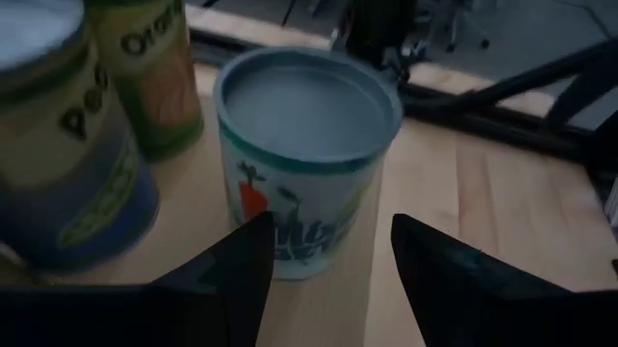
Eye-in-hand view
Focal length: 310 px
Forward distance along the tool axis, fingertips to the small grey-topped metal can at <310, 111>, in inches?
0.9
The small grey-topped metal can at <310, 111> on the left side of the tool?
Yes
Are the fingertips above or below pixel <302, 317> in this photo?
Above
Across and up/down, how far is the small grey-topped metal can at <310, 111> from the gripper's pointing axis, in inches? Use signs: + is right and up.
-0.4, 1.5
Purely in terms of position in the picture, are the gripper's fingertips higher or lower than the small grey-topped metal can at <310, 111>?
Lower
